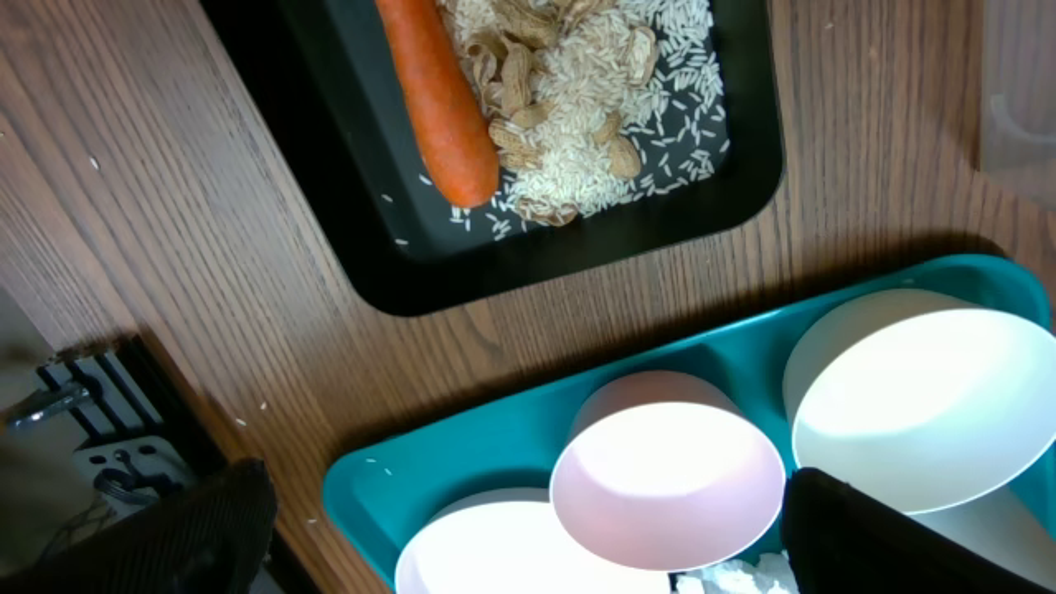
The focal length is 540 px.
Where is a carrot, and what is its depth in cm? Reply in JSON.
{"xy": [449, 124], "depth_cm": 21.6}
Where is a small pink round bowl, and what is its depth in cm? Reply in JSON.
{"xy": [669, 471], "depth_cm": 32.3}
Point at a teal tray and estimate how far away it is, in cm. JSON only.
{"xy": [489, 447], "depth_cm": 32.9}
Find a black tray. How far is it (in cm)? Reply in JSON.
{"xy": [306, 43], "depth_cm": 22.7}
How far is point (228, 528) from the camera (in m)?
0.08
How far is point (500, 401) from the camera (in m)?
0.30
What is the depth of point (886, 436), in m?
0.30
